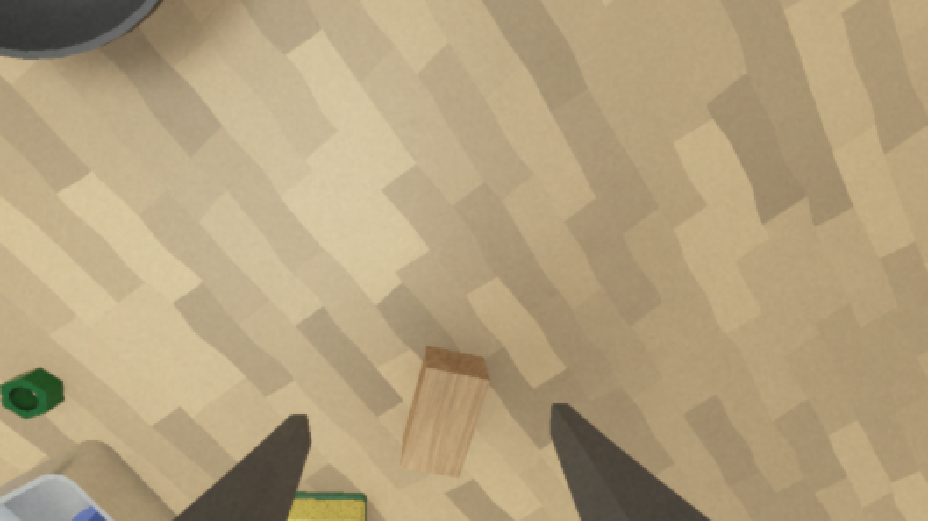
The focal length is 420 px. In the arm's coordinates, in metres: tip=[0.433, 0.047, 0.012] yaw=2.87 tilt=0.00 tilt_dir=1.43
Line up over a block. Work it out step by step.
Block: pixel (444, 411)
Where the gripper would land: (429, 315)
Gap right in the picture ~ 0.006 m
Gap up in the picture ~ -0.049 m
Picture right, in the arm's axes = (cos(yaw), sin(yaw)) = (cos(2.87), sin(2.87)) = (-0.963, 0.268)
Picture up, in the arm's axes = (-sin(yaw), cos(yaw)) = (-0.268, -0.963)
Move = gap right * picture right + gap up * picture up = 0.006 * (-0.963, 0.268) + (-0.049) * (-0.268, -0.963) = (0.007, 0.049) m
Target = tip + move = (0.433, 0.047) + (0.007, 0.049) = (0.440, 0.096) m
Length of the move = sqrt(0.007**2 + 0.049**2) = 0.049 m
Lined up to begin with (within 0.02 m)? 0.049 >= 0.02, so no
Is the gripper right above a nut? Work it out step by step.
Nut: pixel (25, 399)
Where the gripper would land: (429, 315)
Gap right in the picture ~ -0.254 m
Gap up in the picture ~ -0.043 m
Picture right, in the arm's axes = (cos(yaw), sin(yaw)) = (cos(2.87), sin(2.87)) = (-0.963, 0.268)
Picture up, in the arm's axes = (-sin(yaw), cos(yaw)) = (-0.268, -0.963)
Move = gap right * picture right + gap up * picture up = -0.254 * (-0.963, 0.268) + (-0.043) * (-0.268, -0.963) = (0.256, -0.027) m
Target = tip + move = (0.433, 0.047) + (0.256, -0.027) = (0.689, 0.020) m
Length of the move = sqrt(0.256**2 + (-0.027)**2) = 0.257 m
Lined up (within 0.02 m)? 0.257 >= 0.02, so no
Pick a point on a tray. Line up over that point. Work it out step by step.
Tray: pixel (48, 511)
Where the gripper would land: (429, 315)
Gap right in the picture ~ -0.270 m
Gap up in the picture ~ -0.132 m
Picture right, in the arm's axes = (cos(yaw), sin(yaw)) = (cos(2.87), sin(2.87)) = (-0.963, 0.268)
Picture up, in the arm's axes = (-sin(yaw), cos(yaw)) = (-0.268, -0.963)
Move = gap right * picture right + gap up * picture up = -0.270 * (-0.963, 0.268) + (-0.132) * (-0.268, -0.963) = (0.295, 0.055) m
Target = tip + move = (0.433, 0.047) + (0.295, 0.055) = (0.728, 0.102) m
Length of the move = sqrt(0.295**2 + 0.055**2) = 0.300 m
Lined up to begin with (within 0.02 m)? 0.300 >= 0.02, so no
